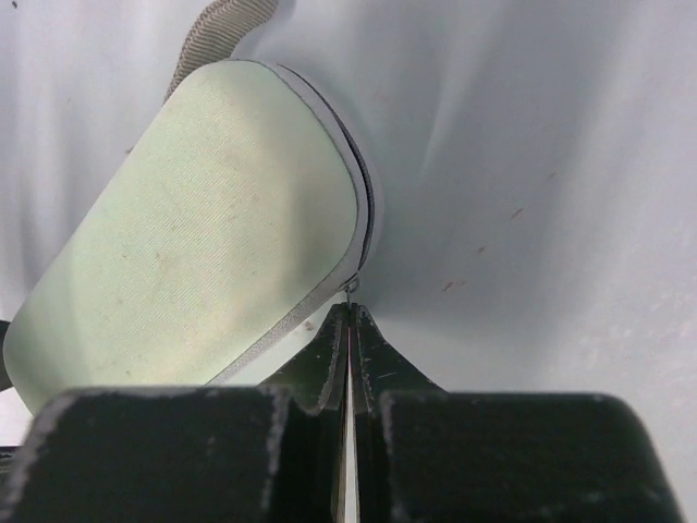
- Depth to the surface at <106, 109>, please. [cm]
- 20.9 cm
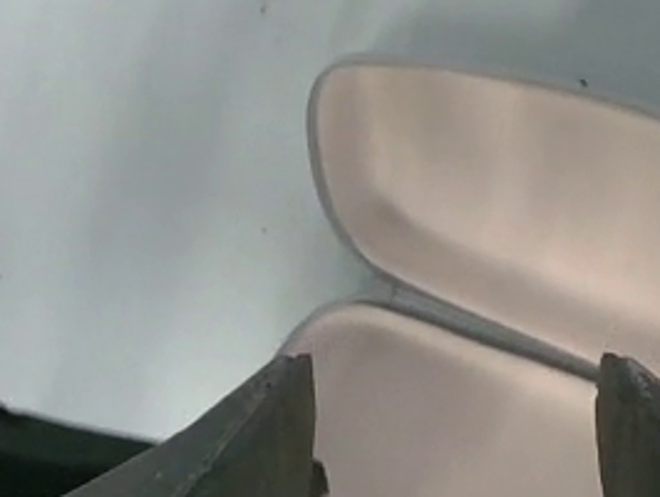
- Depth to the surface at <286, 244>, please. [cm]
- 35.6 cm
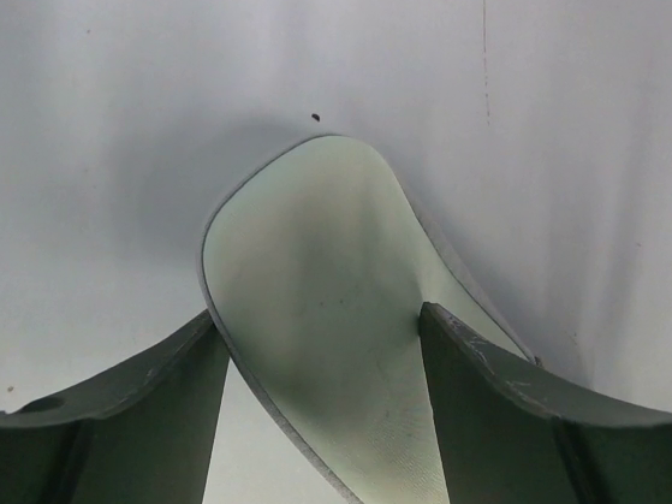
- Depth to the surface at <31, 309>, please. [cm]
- 15.3 cm
